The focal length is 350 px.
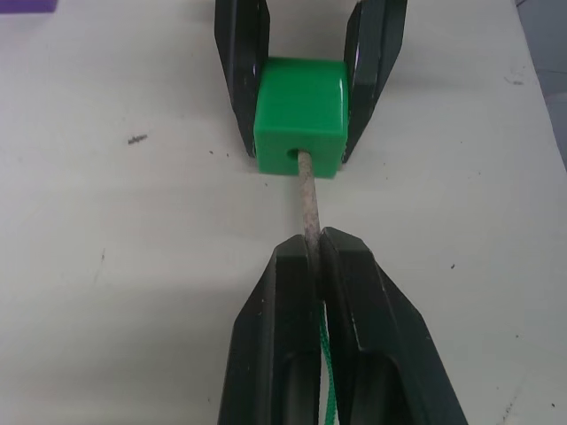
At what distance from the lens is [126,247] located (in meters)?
0.115

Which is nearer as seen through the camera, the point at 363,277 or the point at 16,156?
the point at 363,277

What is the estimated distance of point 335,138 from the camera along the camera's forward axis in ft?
0.335

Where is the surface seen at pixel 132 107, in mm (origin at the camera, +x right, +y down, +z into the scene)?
(-59, -41, 135)

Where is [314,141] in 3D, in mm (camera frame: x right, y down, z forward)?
(9, -21, 104)

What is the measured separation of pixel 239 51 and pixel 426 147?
0.076 metres

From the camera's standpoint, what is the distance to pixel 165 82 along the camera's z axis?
140 mm

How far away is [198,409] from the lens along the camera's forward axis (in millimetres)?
97

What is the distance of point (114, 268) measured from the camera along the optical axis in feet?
0.369

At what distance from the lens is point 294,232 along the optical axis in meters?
0.117

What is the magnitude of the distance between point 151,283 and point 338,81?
0.282 feet

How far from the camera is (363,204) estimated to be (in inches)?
4.79

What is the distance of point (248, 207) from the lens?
0.395ft

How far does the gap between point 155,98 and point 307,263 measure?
9.9cm

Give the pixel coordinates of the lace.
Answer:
[307, 198]

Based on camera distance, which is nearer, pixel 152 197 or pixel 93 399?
pixel 93 399

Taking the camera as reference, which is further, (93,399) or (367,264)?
(93,399)
